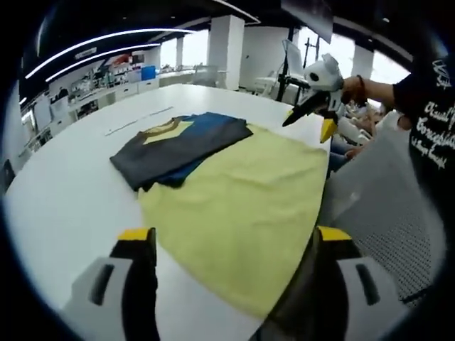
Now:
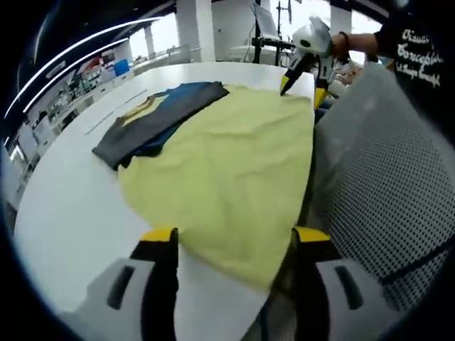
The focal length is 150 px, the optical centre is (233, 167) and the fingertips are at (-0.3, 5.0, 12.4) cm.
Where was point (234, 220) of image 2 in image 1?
[243, 263]
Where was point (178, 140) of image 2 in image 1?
[201, 175]
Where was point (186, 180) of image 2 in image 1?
[207, 219]
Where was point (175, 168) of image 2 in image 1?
[196, 205]
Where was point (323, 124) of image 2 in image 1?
[335, 179]
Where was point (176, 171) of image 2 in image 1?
[198, 208]
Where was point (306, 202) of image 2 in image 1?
[306, 252]
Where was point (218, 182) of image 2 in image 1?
[235, 227]
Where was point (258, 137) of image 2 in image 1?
[274, 188]
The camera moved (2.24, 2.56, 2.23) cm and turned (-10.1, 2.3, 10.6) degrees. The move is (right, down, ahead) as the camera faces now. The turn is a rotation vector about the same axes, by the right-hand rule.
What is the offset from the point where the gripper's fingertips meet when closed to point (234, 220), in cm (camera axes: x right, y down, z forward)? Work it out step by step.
Same point in image 1: (243, 263)
Lens distortion: too large to triangulate
Estimated depth ≈ 13.4 cm
Right of the camera ≈ 0.1 cm
Down from the camera ≈ 5.0 cm
Offset = (right, down, depth) − fingertips = (0.1, 5.0, 13.4) − (-0.3, 5.0, 12.4) = (0.4, 0.0, 1.0) cm
Is that point where the fingertips would close? maybe
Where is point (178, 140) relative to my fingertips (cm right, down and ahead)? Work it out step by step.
Same point in image 1: (201, 175)
Lens distortion: too large to triangulate
Estimated depth ≈ 21.8 cm
Right of the camera ≈ -8.6 cm
Down from the camera ≈ -4.2 cm
Offset = (right, down, depth) − fingertips = (-8.6, -4.2, 21.8) − (-0.3, 5.0, 12.4) = (-8.3, -9.2, 9.4) cm
Is that point where the fingertips would close? no
